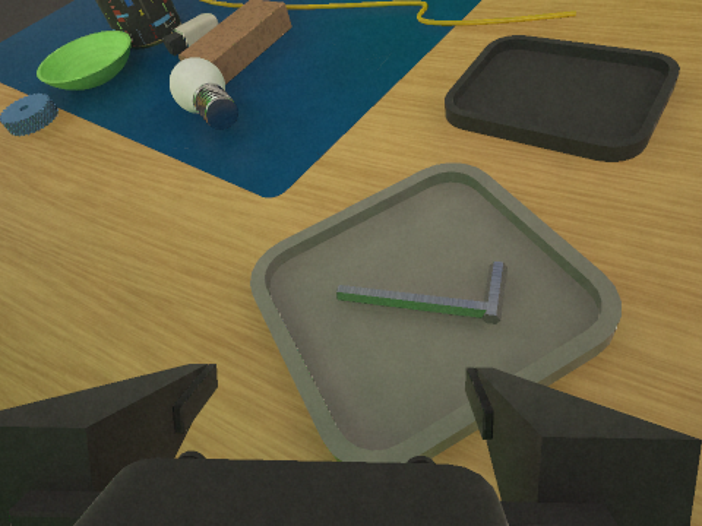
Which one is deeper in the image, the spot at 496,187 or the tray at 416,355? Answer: It's the spot at 496,187.
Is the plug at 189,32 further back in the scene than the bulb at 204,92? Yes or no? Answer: Yes
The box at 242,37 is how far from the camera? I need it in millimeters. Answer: 434mm.
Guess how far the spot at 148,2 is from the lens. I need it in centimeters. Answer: I'd say 48cm.
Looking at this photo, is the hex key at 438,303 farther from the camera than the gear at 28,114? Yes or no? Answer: No
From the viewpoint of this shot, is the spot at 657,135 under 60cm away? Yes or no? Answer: Yes
